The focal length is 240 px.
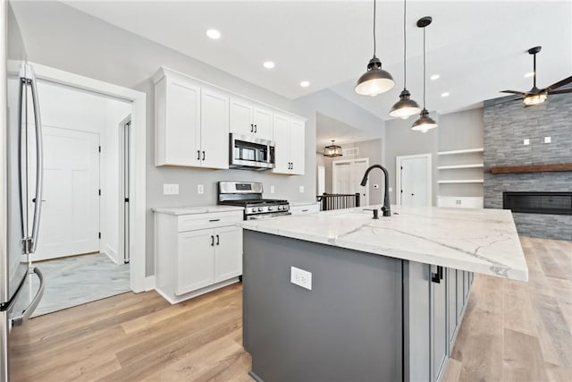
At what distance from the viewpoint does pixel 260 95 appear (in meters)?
3.78

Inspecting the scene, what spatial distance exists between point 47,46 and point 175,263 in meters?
2.21

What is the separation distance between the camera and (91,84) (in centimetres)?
228

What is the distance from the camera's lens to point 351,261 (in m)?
0.97

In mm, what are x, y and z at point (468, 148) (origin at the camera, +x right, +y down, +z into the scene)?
(4780, -1122, 6277)

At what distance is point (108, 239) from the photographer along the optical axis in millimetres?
3941

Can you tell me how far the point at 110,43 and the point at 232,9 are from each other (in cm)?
132

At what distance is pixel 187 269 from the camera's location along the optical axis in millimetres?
2350

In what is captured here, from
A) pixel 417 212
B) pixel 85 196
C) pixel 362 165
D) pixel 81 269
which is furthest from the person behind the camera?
pixel 362 165

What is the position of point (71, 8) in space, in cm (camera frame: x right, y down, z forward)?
(-199, -169, 222)

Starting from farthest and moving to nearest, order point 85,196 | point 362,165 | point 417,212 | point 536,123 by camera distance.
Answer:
point 362,165
point 536,123
point 85,196
point 417,212

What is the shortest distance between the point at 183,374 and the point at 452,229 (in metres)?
1.72

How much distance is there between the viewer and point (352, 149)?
26.3 feet

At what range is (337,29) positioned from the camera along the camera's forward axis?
2422 mm

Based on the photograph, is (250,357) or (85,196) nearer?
(250,357)

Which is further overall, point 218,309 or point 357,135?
point 357,135

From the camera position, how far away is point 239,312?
7.02 ft

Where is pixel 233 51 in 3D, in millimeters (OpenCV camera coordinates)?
(-613, -1635, 2814)

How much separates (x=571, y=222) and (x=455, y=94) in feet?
11.5

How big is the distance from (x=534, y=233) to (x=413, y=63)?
15.6 ft

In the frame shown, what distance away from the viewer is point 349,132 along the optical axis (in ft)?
21.2

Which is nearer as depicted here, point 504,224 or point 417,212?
point 504,224

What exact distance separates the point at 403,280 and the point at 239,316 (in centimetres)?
167
